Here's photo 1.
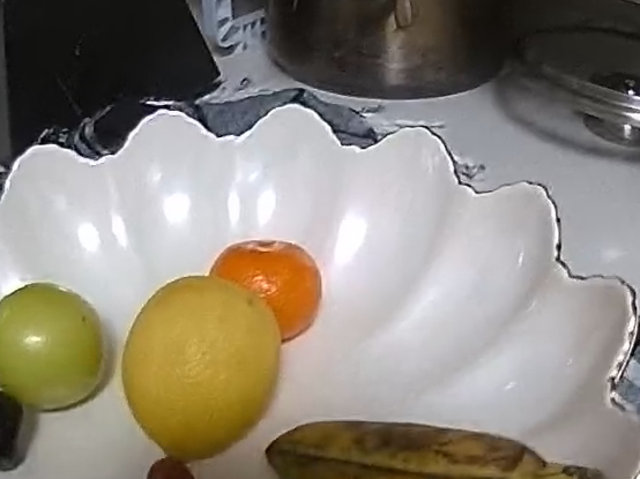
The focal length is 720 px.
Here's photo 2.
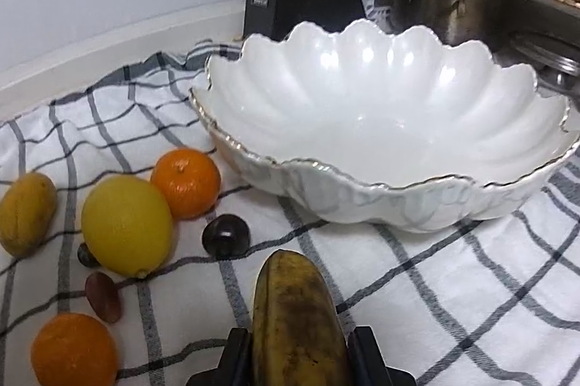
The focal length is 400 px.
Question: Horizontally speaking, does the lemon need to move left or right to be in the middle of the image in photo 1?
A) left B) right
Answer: B) right

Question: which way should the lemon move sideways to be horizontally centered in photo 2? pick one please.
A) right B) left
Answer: A) right

